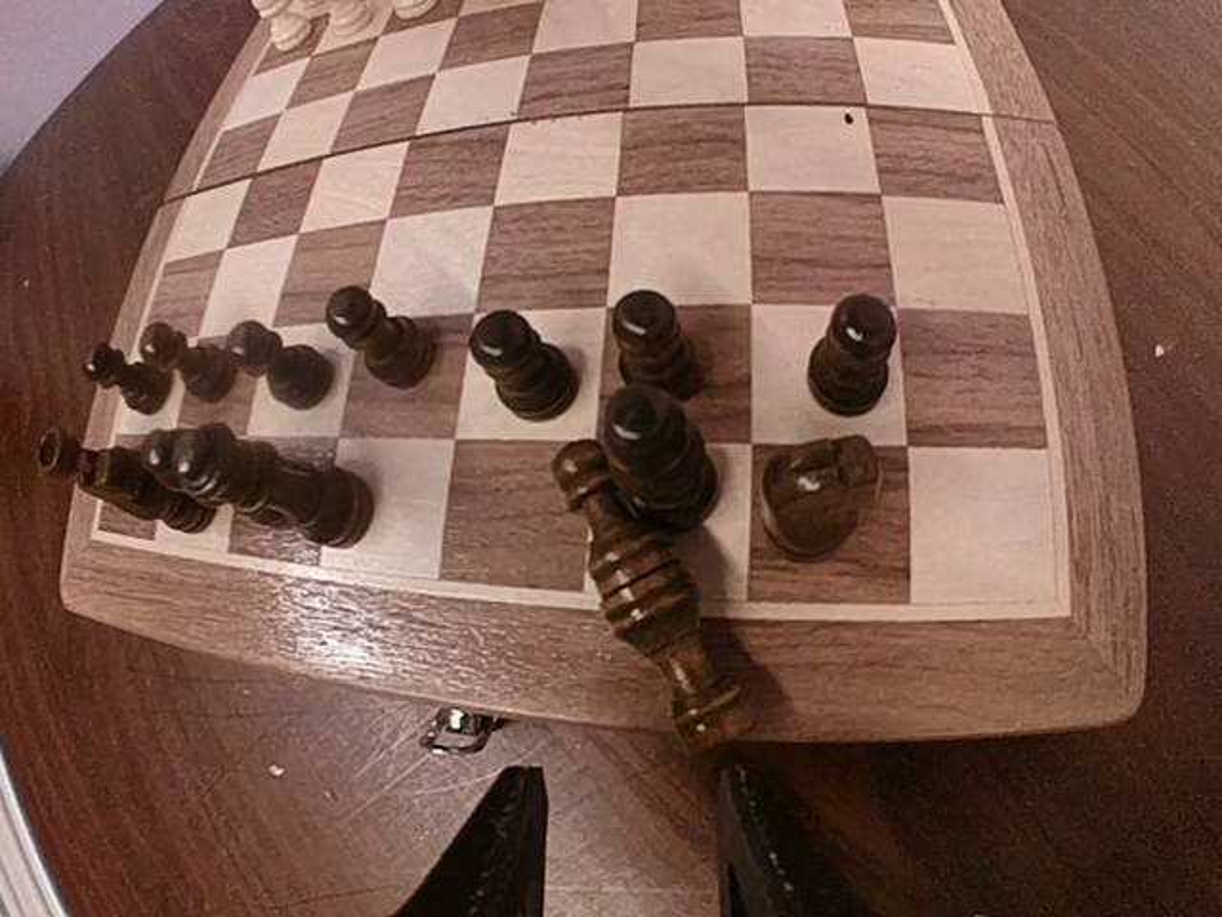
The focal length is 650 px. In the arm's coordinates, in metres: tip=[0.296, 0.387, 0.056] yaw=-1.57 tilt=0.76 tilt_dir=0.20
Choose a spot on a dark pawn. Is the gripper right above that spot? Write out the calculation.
Dark pawn: at (846, 371)
Going straight down, the gripper lands at: (666, 762)
Error right in the picture ≈ 0.039 m
Error up in the picture ≈ 0.069 m
Picture right, in the arm's axes = (cos(yaw), sin(yaw)) = (cos(-1.57), sin(-1.57)) = (0.001, -1.000)
Picture up, in the arm's axes = (-sin(yaw), cos(yaw)) = (1.000, 0.001)
Move = error right × picture right + error up × picture up = 0.039 × (0.001, -1.000) + 0.069 × (1.000, 0.001) = (0.069, -0.039) m
New position = tip + move = (0.296, 0.387) + (0.069, -0.039) = (0.365, 0.348) m
Distance to move = √(0.069² + (-0.039)²) = 0.079 m
Lined up (within 0.02 m)? 0.079 ≥ 0.02, so no
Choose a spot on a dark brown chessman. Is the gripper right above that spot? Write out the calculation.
Dark brown chessman: at (652, 600)
Going straight down, the gripper lands at: (666, 762)
Error right in the picture ≈ 0.004 m
Error up in the picture ≈ 0.033 m
Picture right, in the arm's axes = (cos(yaw), sin(yaw)) = (cos(-1.57), sin(-1.57)) = (0.001, -1.000)
Picture up, in the arm's axes = (-sin(yaw), cos(yaw)) = (1.000, 0.001)
Move = error right × picture right + error up × picture up = 0.004 × (0.001, -1.000) + 0.033 × (1.000, 0.001) = (0.033, -0.004) m
New position = tip + move = (0.296, 0.387) + (0.033, -0.004) = (0.329, 0.383) m
Distance to move = √(0.033² + (-0.004)²) = 0.033 m
Lined up (within 0.02 m)? 0.033 ≥ 0.02, so no
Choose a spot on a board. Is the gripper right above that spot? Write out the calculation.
Board: at (757, 161)
Going straight down, the gripper lands at: (666, 762)
Error right in the picture ≈ 0.030 m
Error up in the picture ≈ 0.131 m
Picture right, in the arm's axes = (cos(yaw), sin(yaw)) = (cos(-1.57), sin(-1.57)) = (0.001, -1.000)
Picture up, in the arm's axes = (-sin(yaw), cos(yaw)) = (1.000, 0.001)
Move = error right × picture right + error up × picture up = 0.030 × (0.001, -1.000) + 0.131 × (1.000, 0.001) = (0.131, -0.030) m
New position = tip + move = (0.296, 0.387) + (0.131, -0.030) = (0.427, 0.357) m
Distance to move = √(0.131² + (-0.030)²) = 0.134 m
Lined up (within 0.02 m)? 0.134 ≥ 0.02, so no
